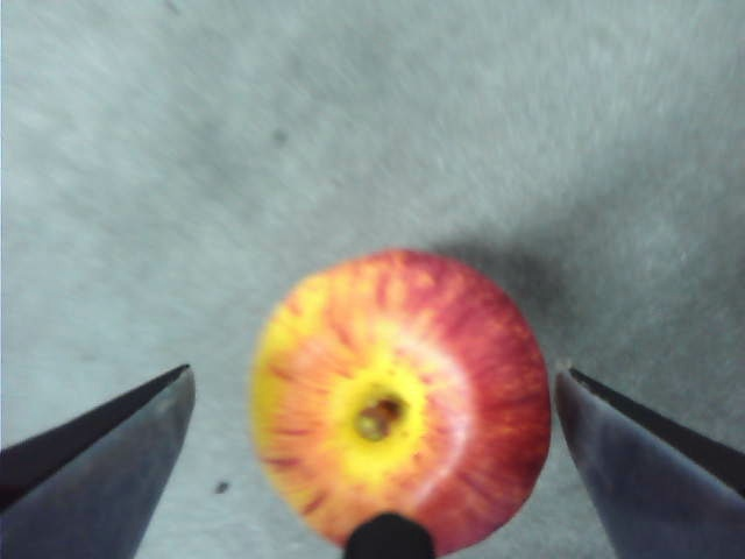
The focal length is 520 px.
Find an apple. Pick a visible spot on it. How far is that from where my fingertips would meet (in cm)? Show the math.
Where the fingertips would meet: pixel (381, 379), depth ≈ 13.4 cm
Apple: pixel (399, 396), depth ≈ 9.9 cm
Ahead = object depth - fingertip depth = 9.9 - 13.4 = -3.5 cm
Right of the fingertips ≈ 0.4 cm
Down from the fingertips ≈ -0.3 cm
Total distance = sqrt(ahead^2 + right^2 + down^2) = sqrt((-3.5)^2 + 0.4^2 + (-0.3)^2) = 3.5 cm
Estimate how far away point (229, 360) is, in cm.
17.9
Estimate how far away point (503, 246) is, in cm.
16.9
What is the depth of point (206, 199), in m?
0.19
